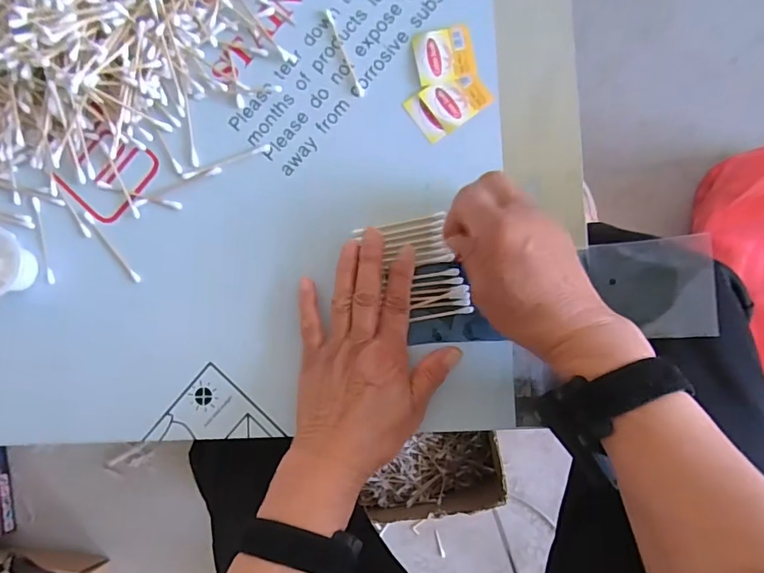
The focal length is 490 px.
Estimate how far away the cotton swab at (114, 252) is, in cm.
39.5
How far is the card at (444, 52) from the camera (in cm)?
37.0
